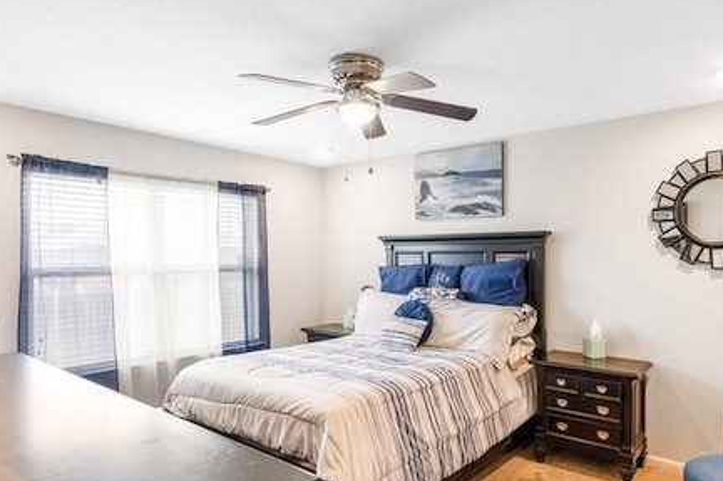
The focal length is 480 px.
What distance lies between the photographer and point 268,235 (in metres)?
5.00

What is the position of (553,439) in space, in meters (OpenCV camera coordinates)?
(1.36, 1.41, 3.14)

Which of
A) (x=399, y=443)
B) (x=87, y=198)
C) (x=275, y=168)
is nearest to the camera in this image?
(x=399, y=443)

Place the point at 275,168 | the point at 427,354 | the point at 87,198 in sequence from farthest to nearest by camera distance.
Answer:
the point at 275,168 > the point at 87,198 > the point at 427,354

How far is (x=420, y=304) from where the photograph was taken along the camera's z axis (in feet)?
11.7

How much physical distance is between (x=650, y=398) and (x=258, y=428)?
2663mm

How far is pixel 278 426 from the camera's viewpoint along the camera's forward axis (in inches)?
90.5

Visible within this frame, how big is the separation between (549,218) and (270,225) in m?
2.75

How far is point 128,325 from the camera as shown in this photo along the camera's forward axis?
4.01 m

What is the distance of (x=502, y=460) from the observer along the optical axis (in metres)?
3.27

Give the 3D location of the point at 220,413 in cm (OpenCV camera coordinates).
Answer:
(-73, 92, 259)

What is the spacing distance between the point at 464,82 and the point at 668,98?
4.43 ft

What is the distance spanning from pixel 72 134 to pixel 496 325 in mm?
3376

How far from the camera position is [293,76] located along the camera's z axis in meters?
2.84

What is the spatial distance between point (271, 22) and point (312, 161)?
9.74 ft

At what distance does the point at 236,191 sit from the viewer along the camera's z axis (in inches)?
187

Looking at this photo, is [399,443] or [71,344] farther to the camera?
[71,344]

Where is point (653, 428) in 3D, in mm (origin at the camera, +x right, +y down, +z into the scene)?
(2085, 1337, 3093)

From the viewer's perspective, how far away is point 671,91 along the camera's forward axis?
2.78 m

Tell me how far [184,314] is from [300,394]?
2329 mm

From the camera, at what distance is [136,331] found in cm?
407

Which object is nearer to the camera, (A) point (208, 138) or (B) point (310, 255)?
(A) point (208, 138)
